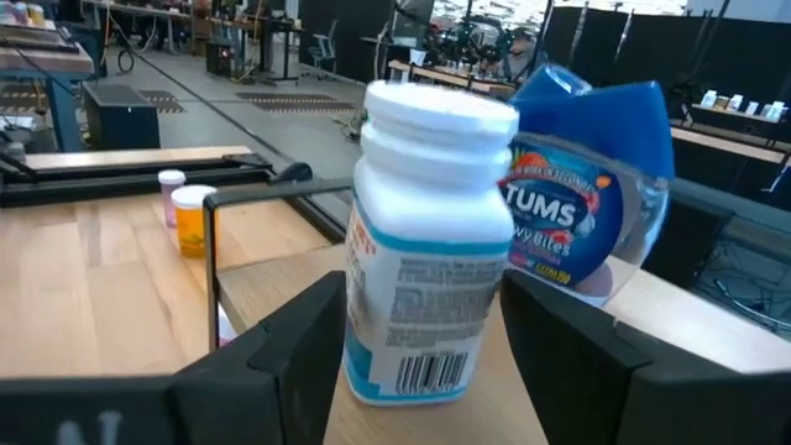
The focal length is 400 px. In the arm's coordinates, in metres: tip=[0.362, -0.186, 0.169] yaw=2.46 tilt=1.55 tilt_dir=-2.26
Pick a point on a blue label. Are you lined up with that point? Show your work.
Blue label: pixel (427, 249)
Where the gripper would land if lowered straight down: (432, 288)
Offset right in the picture: about -0.005 m
Offset up in the picture: about -0.012 m (measured in the arm's xy plane; from this camera angle, the point appears above the landing spot)
Picture right, in the arm's axes = (cos(yaw), sin(yaw)) = (cos(2.46), sin(2.46)) = (-0.777, 0.630)
Picture up, in the arm's axes = (-sin(yaw), cos(yaw)) = (-0.630, -0.777)
Move = offset right * picture right + offset up * picture up = -0.005 * (-0.777, 0.630) + (-0.012) * (-0.630, -0.777) = (0.011, 0.006) m
New position = tip + move = (0.362, -0.186) + (0.011, 0.006) = (0.373, -0.180) m
Distance to move = sqrt(0.011^2 + 0.006^2) = 0.013 m
Lined up (within 0.02 m)? 0.013 < 0.02, so yes
